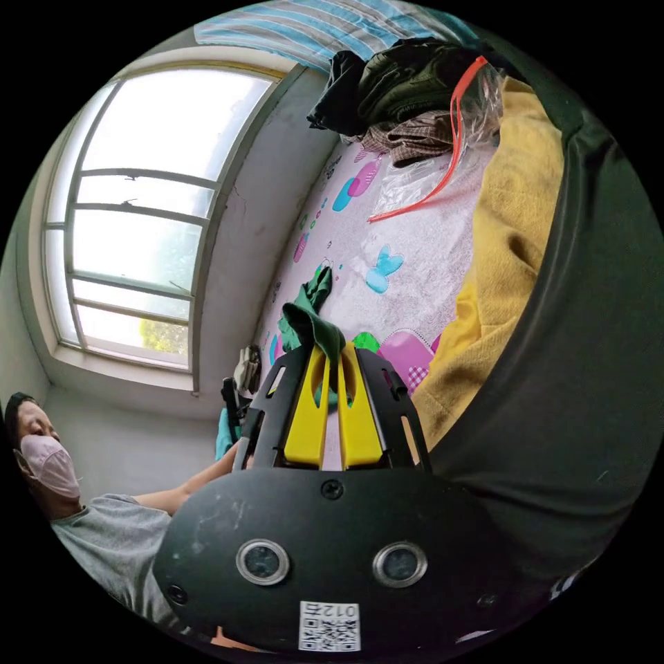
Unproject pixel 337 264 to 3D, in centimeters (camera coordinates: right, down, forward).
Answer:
(1.5, -23.1, 58.1)

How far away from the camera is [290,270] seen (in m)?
0.995

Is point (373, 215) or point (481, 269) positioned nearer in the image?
point (481, 269)

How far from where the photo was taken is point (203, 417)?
2.098m

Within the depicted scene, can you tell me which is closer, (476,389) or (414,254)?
(476,389)

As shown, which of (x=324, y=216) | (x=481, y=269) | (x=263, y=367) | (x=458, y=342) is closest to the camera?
(x=481, y=269)

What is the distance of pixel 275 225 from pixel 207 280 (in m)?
0.596

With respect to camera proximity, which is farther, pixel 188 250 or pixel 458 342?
pixel 188 250

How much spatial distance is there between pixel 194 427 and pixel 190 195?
8.160 feet

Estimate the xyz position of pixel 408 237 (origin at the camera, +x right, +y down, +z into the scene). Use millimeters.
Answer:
(155, -207, 351)

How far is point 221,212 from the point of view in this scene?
3.007 ft

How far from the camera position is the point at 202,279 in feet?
3.717

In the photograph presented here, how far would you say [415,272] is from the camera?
32.9 cm

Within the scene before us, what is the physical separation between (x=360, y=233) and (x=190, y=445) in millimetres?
2709

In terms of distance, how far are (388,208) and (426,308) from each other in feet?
0.978

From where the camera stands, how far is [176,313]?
1443 millimetres

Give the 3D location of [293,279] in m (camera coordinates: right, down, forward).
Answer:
(-0.192, -0.296, 0.926)

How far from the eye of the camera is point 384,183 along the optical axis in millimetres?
435

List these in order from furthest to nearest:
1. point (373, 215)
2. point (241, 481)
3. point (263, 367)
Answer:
point (263, 367)
point (373, 215)
point (241, 481)

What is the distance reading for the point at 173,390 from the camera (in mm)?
1645

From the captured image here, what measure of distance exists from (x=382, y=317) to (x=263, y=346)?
3.366ft

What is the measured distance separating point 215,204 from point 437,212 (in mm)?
1197

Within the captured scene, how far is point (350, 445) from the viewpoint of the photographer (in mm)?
62
